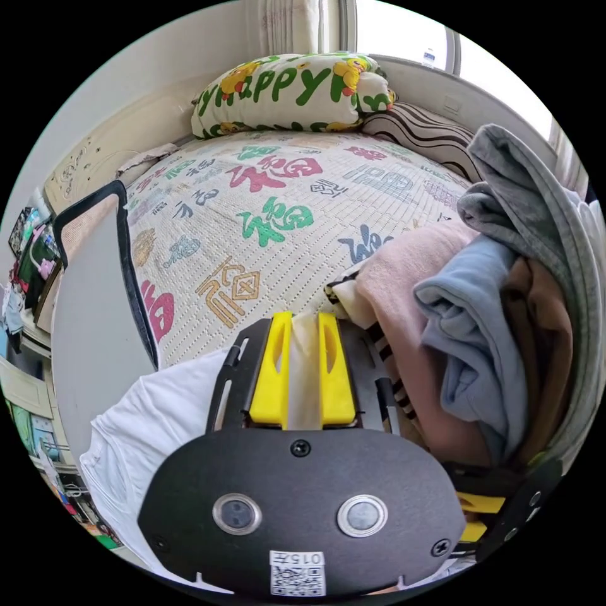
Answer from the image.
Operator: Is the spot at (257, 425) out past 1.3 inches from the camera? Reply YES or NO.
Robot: YES.
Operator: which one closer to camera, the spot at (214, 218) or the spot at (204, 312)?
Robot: spot at (204, 312)
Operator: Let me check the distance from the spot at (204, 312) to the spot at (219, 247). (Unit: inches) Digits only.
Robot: 3.8
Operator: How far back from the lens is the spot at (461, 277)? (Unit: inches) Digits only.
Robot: 2.5
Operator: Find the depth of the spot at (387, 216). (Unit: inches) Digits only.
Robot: 9.6
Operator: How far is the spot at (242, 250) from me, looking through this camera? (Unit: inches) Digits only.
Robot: 8.6
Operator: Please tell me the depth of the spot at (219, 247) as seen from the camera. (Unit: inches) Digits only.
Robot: 8.8
